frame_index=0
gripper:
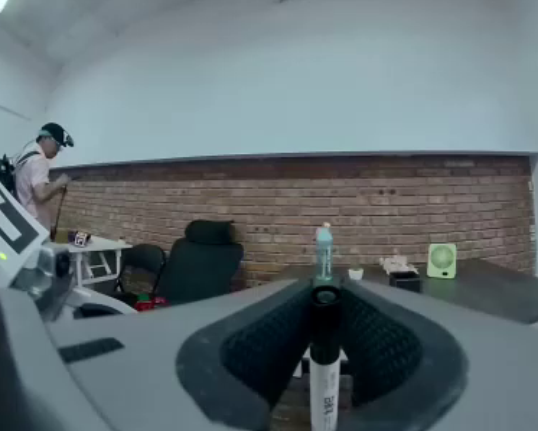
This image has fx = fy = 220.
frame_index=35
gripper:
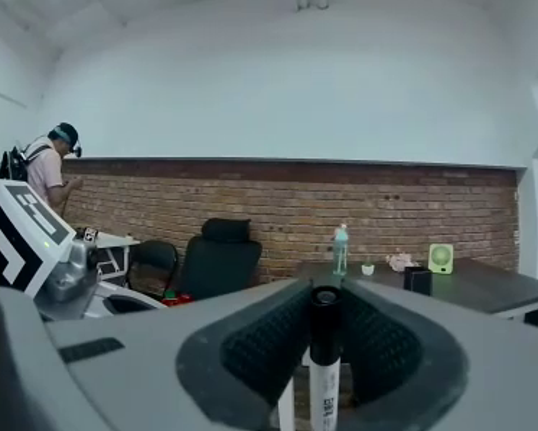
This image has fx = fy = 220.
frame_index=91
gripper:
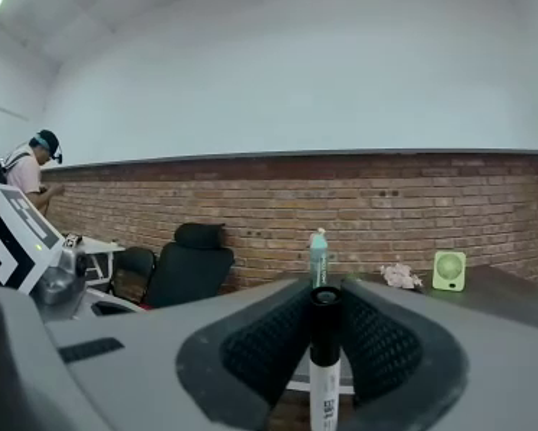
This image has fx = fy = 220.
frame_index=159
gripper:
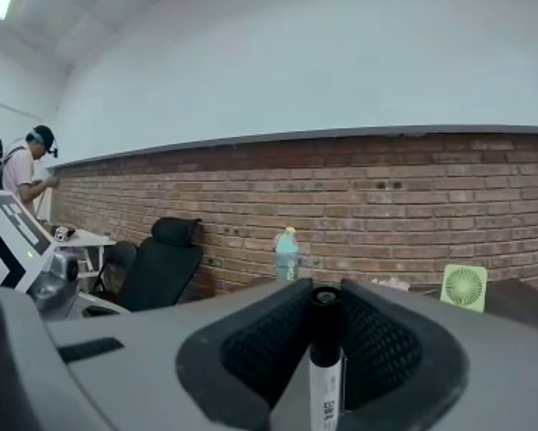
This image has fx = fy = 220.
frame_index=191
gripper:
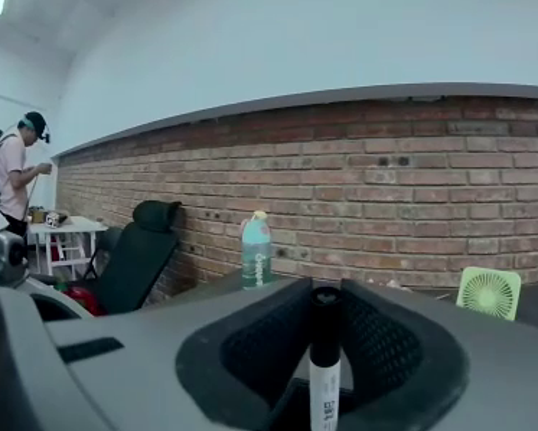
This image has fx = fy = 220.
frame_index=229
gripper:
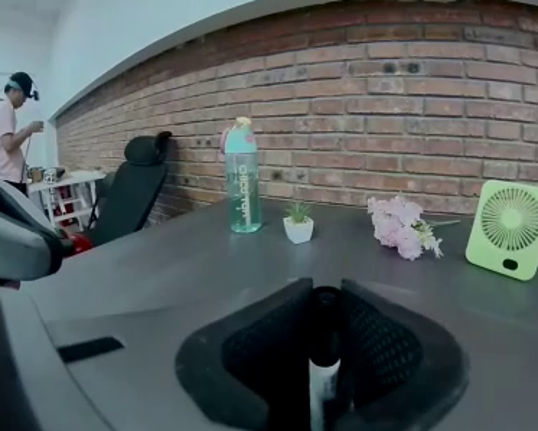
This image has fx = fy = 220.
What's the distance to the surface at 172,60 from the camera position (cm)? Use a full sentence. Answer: The camera is separated from the surface at 172,60 by 93.3 centimetres.
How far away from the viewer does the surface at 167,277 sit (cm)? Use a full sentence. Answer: The picture puts the surface at 167,277 at a depth of 40.1 centimetres.
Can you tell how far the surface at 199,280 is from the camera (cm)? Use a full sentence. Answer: The distance from the camera to the surface at 199,280 is 39.0 centimetres.
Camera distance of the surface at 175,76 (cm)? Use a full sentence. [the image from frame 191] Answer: The distance between the lens and the surface at 175,76 is 100.7 centimetres.
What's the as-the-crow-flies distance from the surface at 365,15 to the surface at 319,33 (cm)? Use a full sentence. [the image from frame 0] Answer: As the crow flies, the surface at 365,15 to the surface at 319,33 is 38.7 centimetres.
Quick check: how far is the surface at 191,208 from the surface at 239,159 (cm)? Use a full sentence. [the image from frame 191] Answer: The straight-line distance between the surface at 191,208 and the surface at 239,159 is 37.8 centimetres.
